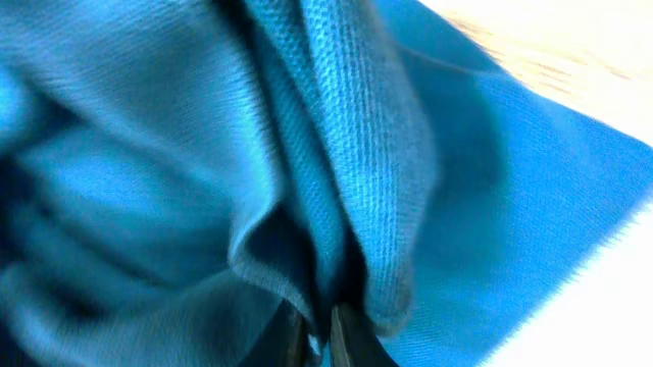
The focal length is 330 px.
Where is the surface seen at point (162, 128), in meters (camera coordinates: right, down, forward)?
(-0.054, -0.018, 0.110)

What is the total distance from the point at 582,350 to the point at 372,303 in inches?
4.09

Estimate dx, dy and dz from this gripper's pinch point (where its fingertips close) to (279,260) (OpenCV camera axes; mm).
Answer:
(-13, -12, 1)

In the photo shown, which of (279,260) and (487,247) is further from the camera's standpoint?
(487,247)

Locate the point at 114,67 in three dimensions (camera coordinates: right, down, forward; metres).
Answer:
(-0.063, -0.035, 0.099)

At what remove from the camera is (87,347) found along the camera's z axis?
12.0 centimetres

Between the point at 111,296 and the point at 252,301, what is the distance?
0.06 metres

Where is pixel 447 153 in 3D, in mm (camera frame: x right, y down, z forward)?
(46, -11, 123)

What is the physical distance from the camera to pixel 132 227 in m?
0.13

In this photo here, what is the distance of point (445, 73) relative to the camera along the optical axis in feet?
0.40

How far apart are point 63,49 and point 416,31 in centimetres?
11.6

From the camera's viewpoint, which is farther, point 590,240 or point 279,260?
point 590,240

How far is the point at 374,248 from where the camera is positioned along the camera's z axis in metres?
0.08

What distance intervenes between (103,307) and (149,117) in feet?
0.26

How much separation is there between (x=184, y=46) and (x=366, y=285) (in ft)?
0.28

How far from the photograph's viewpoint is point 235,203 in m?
0.12

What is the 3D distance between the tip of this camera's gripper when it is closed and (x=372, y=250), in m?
0.03

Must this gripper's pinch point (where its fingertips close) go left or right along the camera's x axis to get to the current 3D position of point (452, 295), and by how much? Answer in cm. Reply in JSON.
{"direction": "right", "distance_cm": 5.1}

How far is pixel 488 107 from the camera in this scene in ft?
0.39

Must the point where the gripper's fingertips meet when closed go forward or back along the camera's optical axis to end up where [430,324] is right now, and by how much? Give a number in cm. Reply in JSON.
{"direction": "forward", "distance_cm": 3.4}

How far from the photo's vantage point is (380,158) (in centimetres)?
7.8

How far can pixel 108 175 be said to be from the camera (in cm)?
12.7

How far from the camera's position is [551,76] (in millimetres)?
128

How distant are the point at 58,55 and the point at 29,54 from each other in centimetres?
1.1
